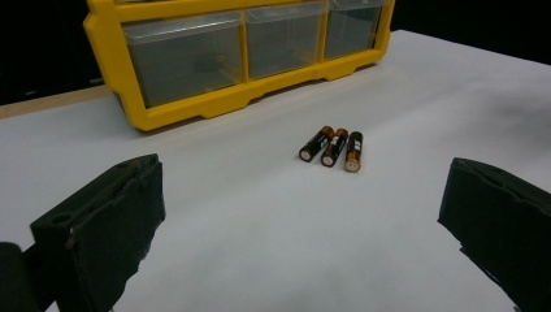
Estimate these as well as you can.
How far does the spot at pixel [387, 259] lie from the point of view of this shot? It's 18.3 cm away.
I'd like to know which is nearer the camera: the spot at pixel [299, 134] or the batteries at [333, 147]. The batteries at [333, 147], it seems.
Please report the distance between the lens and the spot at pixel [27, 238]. Roughly 19.2 cm.
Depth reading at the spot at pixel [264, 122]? Estimated at 31.8 cm.
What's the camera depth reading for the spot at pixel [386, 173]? Close to 24.9 cm.
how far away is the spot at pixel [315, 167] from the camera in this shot The spot at pixel [315, 167] sits about 25.6 cm away.
